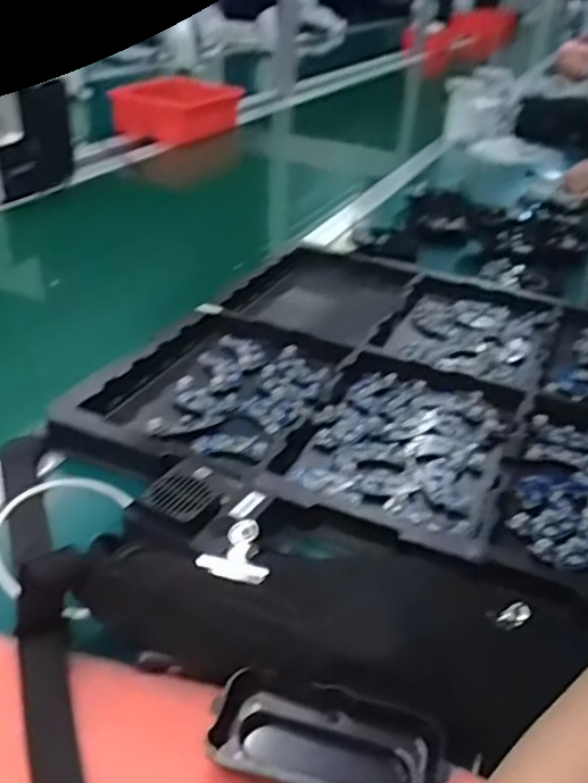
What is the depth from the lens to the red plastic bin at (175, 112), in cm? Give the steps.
Edges: (110, 103), (243, 94)
True size parallel to the image plane: about 27.1 cm
Size in the image = sqrt((243 - 110)^2 + (103 - 94)^2) = 133 px
Focal length: about 720 px
Depth = focal length * true size / size in the image = 720 * 27.1 / 133 = 146.7 cm
